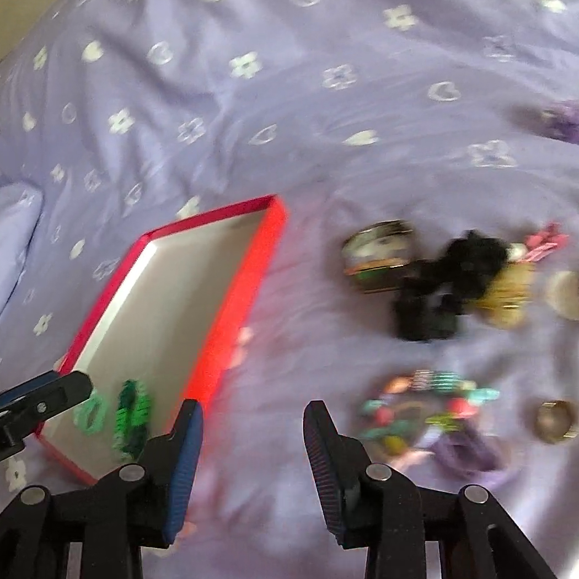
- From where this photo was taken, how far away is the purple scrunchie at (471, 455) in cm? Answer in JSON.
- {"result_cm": 12.2}
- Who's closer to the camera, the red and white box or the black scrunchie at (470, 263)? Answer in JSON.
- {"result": "black scrunchie"}
